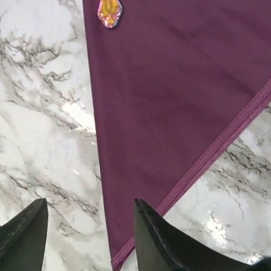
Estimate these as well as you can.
gap fingertips the napkin at pixel (194, 78) (inches) = 7.2
forward reach from the gripper tips to the knife at pixel (108, 0) (inches) = 9.3
L/R of the knife at pixel (108, 0) w.r.t. gripper = right
